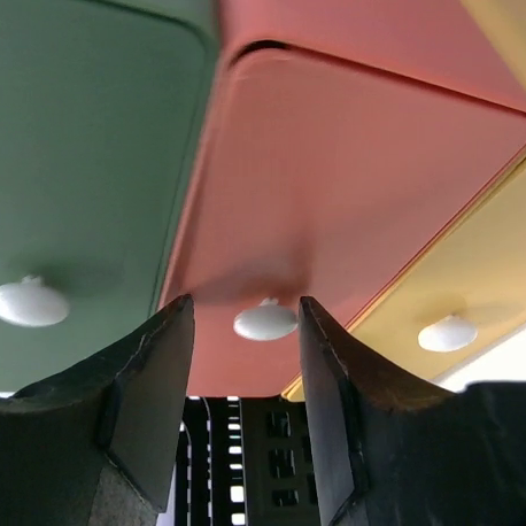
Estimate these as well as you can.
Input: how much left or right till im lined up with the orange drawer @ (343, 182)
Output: Right by 2.5 cm.
